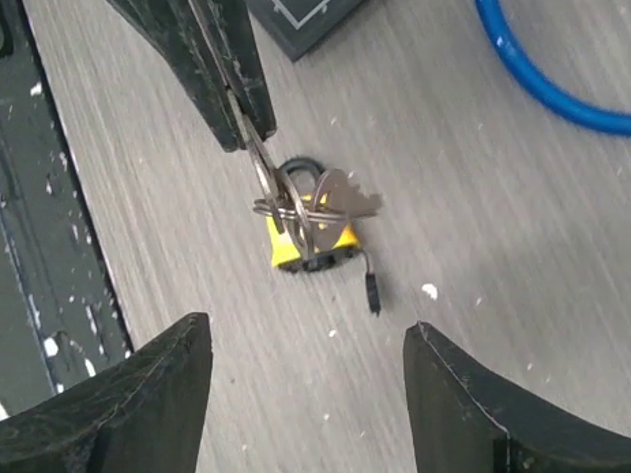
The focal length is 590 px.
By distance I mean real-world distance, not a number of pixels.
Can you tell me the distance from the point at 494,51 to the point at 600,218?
0.366 feet

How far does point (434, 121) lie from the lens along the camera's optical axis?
34.5cm

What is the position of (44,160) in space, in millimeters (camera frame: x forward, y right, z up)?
(408, -187, 52)

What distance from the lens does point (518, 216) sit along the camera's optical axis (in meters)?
0.330

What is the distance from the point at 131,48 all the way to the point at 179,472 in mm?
346

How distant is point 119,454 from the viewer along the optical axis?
3.08 inches

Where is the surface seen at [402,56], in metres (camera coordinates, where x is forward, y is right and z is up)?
(0.353, 0.052, 0.106)

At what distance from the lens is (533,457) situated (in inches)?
2.50

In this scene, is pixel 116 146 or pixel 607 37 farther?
pixel 116 146

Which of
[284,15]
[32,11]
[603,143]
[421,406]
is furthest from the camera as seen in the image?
[32,11]

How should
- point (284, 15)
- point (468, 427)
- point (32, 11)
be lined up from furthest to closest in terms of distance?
point (32, 11) → point (284, 15) → point (468, 427)

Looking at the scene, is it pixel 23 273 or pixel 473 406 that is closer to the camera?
pixel 473 406

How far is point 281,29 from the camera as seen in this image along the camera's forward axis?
0.351m

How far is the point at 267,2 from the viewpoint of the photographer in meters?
0.355

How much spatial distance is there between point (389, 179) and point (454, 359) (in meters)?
0.245

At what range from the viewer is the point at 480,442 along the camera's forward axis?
0.255 feet

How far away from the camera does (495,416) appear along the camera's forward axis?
8.4cm

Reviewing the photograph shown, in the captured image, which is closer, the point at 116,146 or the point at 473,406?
the point at 473,406

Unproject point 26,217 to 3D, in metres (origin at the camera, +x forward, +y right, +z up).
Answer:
(0.408, -0.200, 0.013)

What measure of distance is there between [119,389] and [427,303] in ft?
0.860

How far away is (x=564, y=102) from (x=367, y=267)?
0.137m

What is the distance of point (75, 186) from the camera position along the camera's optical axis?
40.2 cm
